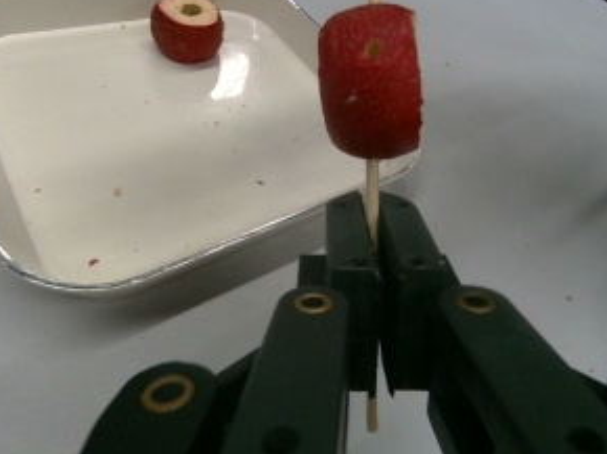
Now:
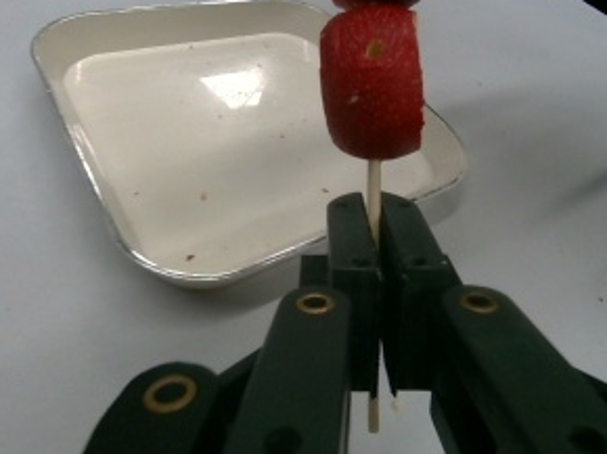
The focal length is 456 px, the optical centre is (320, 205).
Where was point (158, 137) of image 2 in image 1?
[71, 125]
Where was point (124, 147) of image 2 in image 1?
[30, 138]
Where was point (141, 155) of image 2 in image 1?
[49, 147]
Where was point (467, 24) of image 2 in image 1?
[438, 1]
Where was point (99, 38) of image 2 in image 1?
[11, 17]
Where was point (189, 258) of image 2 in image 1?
[92, 263]
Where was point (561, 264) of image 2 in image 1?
[528, 259]
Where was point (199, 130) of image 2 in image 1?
[121, 118]
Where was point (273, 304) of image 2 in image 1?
[188, 313]
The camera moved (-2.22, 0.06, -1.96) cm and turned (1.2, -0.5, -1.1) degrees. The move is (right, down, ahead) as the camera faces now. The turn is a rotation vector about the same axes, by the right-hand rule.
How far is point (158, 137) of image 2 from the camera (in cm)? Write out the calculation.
Same point in image 1: (71, 125)
Lens distortion: small
Corrected for the turn = (71, 125) rotated by (-1.2, 0.5, 1.1) degrees = (78, 130)
Parallax in x = 78 - 158 = -80 px
Pixels from centre = 78 - 320 = -242 px
Depth = (focal length * move right - pixels from centre * move ahead) / parallax = (456 * (-2.22) - (-242) * (-1.96)) / (-80) = (-1012.32 - 474.32) / (-80) = -1486.64 / (-80) = 18.6 cm
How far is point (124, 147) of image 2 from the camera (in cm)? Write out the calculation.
Same point in image 1: (30, 138)
Lens distortion: small
Corrected for the turn = (30, 138) rotated by (-1.2, 0.5, 1.1) degrees = (38, 143)
Parallax in x = 38 - 124 = -86 px
Pixels from centre = 38 - 320 = -282 px
Depth = (focal length * move right - pixels from centre * move ahead) / parallax = (456 * (-2.22) - (-282) * (-1.96)) / (-86) = (-1012.32 - 552.72) / (-86) = -1565.04 / (-86) = 18.2 cm
